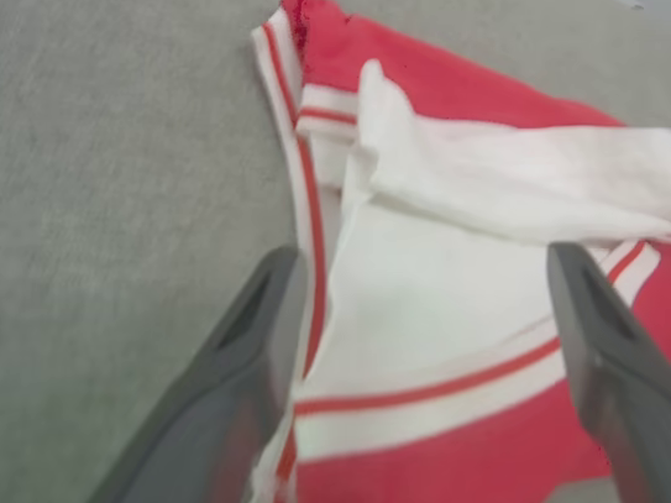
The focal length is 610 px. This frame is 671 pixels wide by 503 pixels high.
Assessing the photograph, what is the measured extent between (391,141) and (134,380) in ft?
0.29

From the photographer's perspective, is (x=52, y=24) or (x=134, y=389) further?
(x=52, y=24)

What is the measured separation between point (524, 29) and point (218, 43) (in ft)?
0.56

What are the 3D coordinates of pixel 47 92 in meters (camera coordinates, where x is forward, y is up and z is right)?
(0.185, 0.048, -0.084)

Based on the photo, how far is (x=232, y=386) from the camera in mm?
78

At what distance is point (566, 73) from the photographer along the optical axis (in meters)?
0.29

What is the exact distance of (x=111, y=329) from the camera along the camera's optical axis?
16.0 centimetres

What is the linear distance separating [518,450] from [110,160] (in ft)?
0.46

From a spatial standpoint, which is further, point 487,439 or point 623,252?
point 623,252

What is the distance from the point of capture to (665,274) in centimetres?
21.8

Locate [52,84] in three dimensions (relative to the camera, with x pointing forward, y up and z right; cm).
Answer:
(18.7, 5.0, -8.3)

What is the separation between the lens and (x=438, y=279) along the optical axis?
0.17 meters

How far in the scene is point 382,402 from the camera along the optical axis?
0.512 feet

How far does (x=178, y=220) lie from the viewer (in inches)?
6.98

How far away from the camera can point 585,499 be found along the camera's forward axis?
0.587 ft

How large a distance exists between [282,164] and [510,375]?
0.10m

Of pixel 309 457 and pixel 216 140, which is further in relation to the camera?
pixel 216 140

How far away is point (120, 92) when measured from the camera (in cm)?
19.3

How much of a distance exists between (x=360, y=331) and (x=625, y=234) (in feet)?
0.35

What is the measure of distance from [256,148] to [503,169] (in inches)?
3.21

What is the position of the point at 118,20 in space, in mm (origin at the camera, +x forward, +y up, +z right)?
(207, 79, -73)
